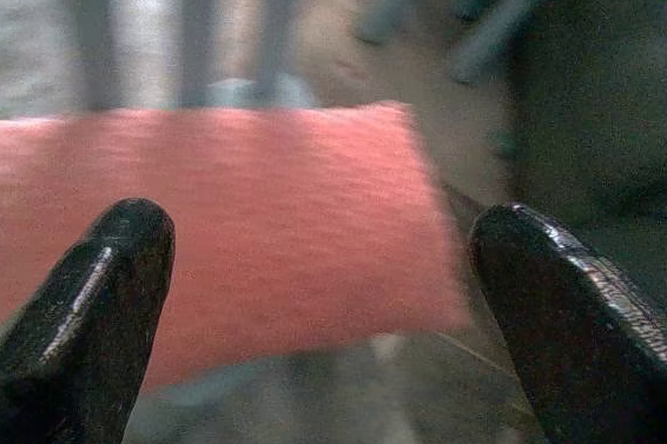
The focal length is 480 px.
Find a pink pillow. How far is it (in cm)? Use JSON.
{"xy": [315, 225], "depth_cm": 38.6}
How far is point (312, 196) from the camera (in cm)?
39.6
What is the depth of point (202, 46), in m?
0.45
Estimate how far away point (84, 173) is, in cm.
35.4
